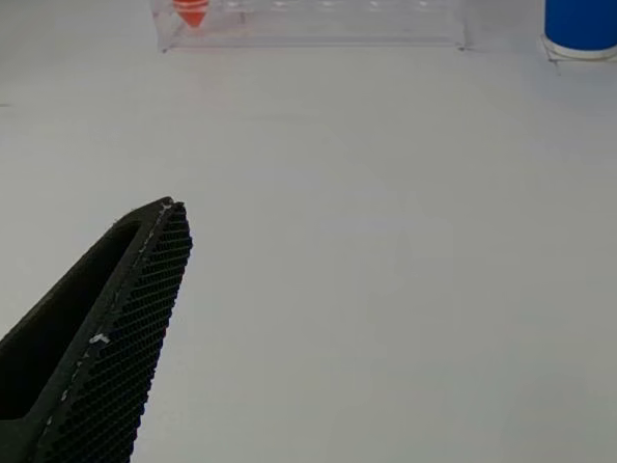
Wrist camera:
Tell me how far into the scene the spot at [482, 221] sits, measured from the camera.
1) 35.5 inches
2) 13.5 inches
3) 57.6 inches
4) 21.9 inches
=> 2)
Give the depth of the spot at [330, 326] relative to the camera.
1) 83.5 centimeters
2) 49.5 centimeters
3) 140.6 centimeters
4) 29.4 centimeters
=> 4)
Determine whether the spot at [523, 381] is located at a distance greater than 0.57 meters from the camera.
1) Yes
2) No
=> 2)
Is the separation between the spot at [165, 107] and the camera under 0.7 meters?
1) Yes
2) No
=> 1)
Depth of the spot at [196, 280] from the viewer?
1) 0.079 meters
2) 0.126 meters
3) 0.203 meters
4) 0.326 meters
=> 4)
